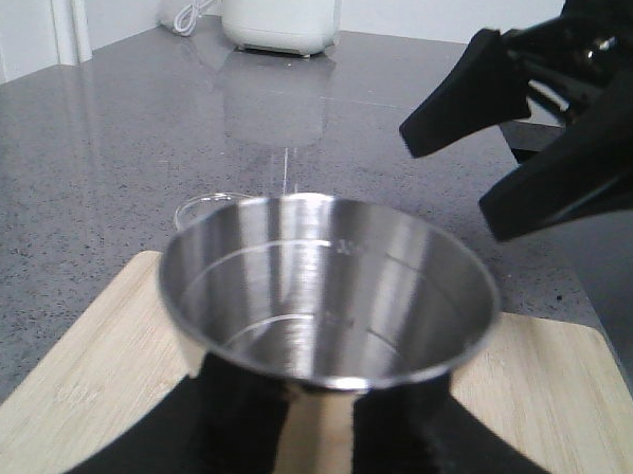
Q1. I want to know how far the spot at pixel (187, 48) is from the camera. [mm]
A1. 911 mm

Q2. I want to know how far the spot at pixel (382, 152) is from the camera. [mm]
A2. 562 mm

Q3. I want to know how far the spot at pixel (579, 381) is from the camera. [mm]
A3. 264 mm

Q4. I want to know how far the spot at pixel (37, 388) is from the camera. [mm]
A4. 229 mm

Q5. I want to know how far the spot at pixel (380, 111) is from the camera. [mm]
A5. 690 mm

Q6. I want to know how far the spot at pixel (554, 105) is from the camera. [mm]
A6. 275 mm

